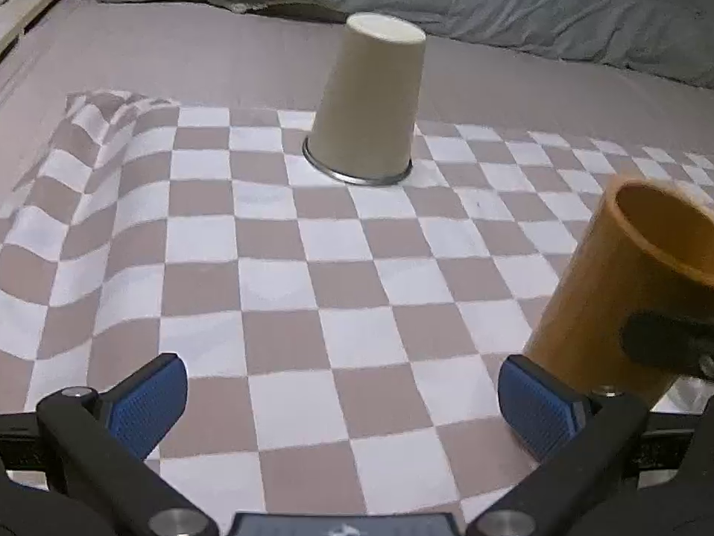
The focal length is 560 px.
If a fog effect that thickens with distance were added to this image, which of the beige cup at 370,103 or the brown cup at 635,293 would stay more clearly visible?
Answer:
the brown cup
Looking at a see-through print of this image from behind, is the beige cup at 370,103 to the left or right of the brown cup at 635,293?
Answer:
right
Seen from the camera, in which direction would pushing the beige cup at 370,103 sideways first bring it nearer to the brown cup at 635,293: left or right?
Answer:
right
A robot reported the beige cup at 370,103 as the more distant object compared with the brown cup at 635,293. Was that report accurate?
Answer:
yes
